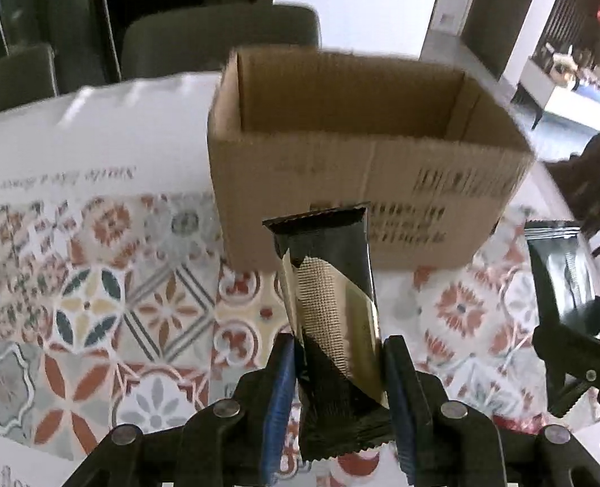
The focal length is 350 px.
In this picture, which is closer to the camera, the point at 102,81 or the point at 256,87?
the point at 256,87

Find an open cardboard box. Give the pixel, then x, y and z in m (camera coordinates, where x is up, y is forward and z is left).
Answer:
(361, 179), at (0.042, 0.221, -0.039)

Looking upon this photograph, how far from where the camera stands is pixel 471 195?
9.13 inches

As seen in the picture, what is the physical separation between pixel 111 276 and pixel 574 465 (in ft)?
1.188

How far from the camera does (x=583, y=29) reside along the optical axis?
4.705ft

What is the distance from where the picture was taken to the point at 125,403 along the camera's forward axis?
0.241 m

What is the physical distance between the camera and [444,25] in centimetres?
273.3

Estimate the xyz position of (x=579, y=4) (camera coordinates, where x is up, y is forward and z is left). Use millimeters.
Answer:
(1634, 1305, -1757)

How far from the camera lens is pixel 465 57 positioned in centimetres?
248.8

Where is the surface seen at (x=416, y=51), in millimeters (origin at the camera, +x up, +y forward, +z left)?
(785, 1199, -448)

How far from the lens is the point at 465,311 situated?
11.73 inches

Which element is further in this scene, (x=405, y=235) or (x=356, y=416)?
(x=405, y=235)

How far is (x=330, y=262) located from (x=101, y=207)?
35.1 cm

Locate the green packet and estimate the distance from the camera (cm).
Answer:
(556, 269), 14.0 cm

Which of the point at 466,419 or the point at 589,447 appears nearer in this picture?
the point at 466,419

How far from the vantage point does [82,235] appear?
33.8cm

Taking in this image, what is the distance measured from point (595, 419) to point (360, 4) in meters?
1.345

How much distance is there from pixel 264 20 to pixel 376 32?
829mm

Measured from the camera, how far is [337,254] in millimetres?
117
